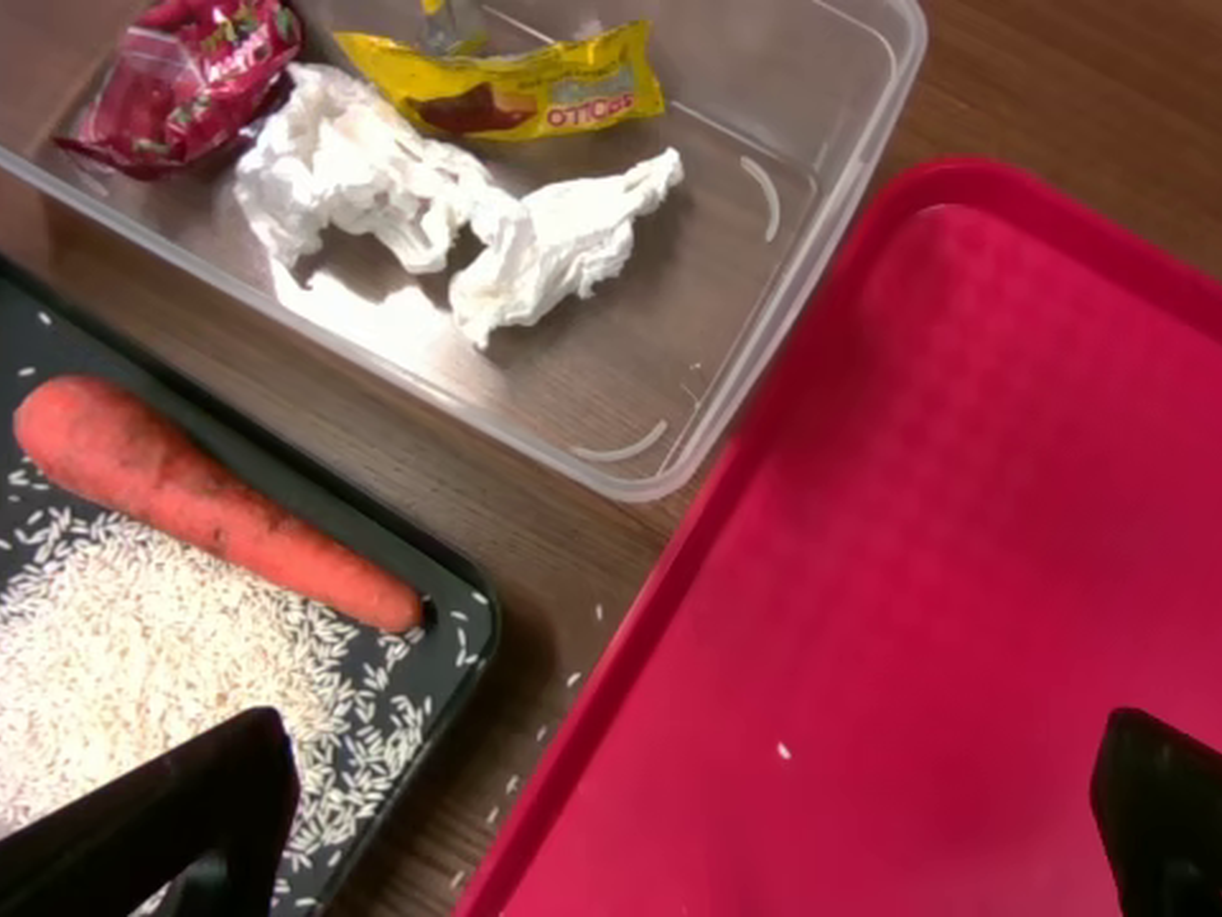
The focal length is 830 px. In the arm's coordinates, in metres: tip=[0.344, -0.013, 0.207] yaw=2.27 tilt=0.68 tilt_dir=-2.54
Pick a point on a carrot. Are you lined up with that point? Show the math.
Carrot: pixel (103, 444)
Going straight down, the gripper lands at: (653, 680)
Error right in the picture ≈ -0.188 m
Error up in the picture ≈ 0.077 m
Picture right, in the arm's axes = (cos(yaw), sin(yaw)) = (cos(2.27), sin(2.27)) = (-0.644, 0.765)
Picture up, in the arm's axes = (-sin(yaw), cos(yaw)) = (-0.765, -0.644)
Move = error right × picture right + error up × picture up = -0.188 × (-0.644, 0.765) + 0.077 × (-0.765, -0.644) = (0.062, -0.193) m
Target = tip + move = (0.344, -0.013) + (0.062, -0.193) = (0.406, -0.206) m
Length of the move = √(0.062² + (-0.193)²) = 0.203 m
Lined up (within 0.02 m)? 0.203 ≥ 0.02, so no
